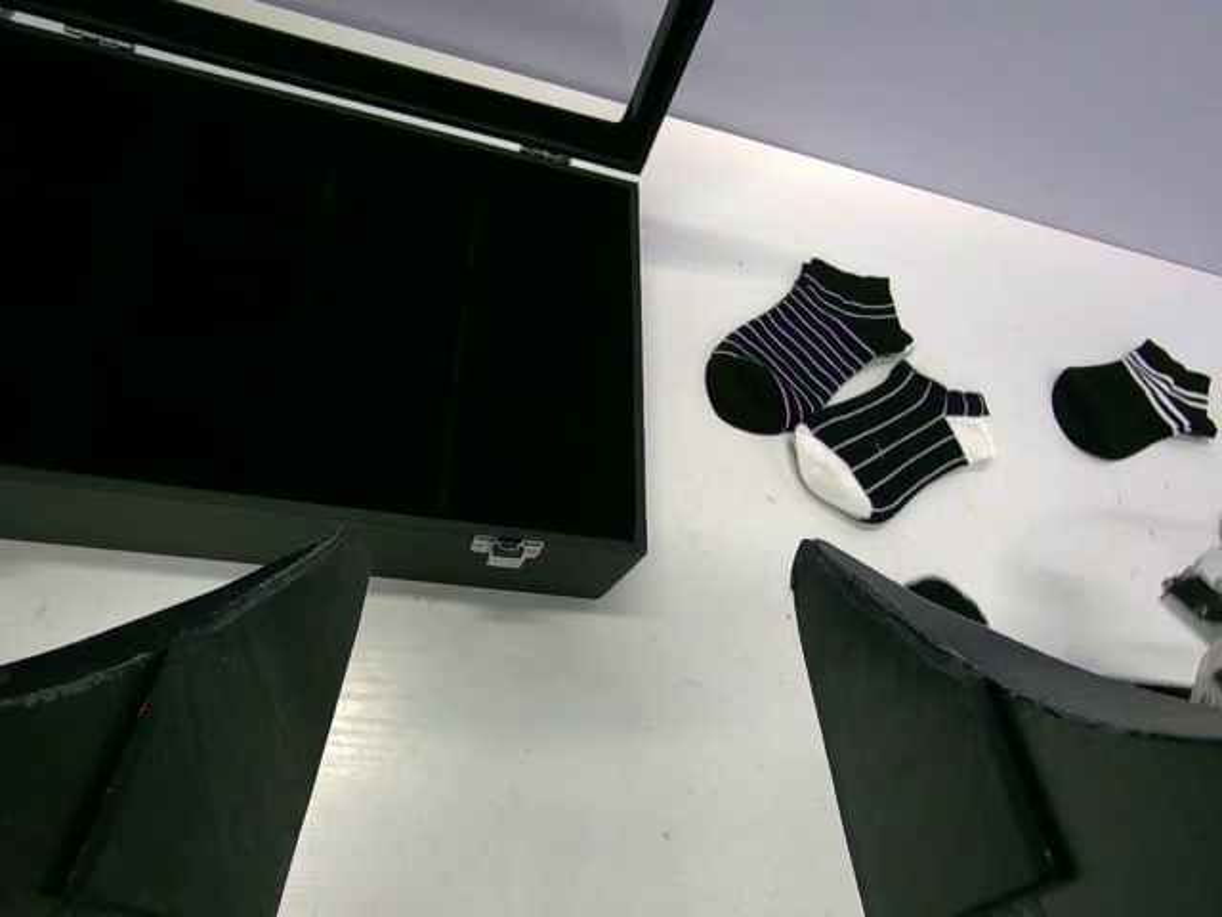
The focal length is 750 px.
Question: The gripper is over the latch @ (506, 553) and must go to the sock @ (778, 367). Which way across the image should it move, right or left?
A) left
B) right
Answer: B

Question: Moving rightward in the image from the latch, is the gripper heading toward or away from the sock @ (778, 367)?
A) away from
B) toward
Answer: B

Question: Suppose a laser rangefinder on the camera measures both. Which reflection returns sooner, the sock @ (778, 367) or the latch?
A) the sock
B) the latch
Answer: B

Question: Would the latch lead if the sock @ (778, 367) and the latch got reeled in toward the camera together?
A) no
B) yes
Answer: B

Question: Rotating the picture 90 degrees counterclockwise, which would sit farther left, the latch or the sock @ (778, 367)?
A) the latch
B) the sock
Answer: B

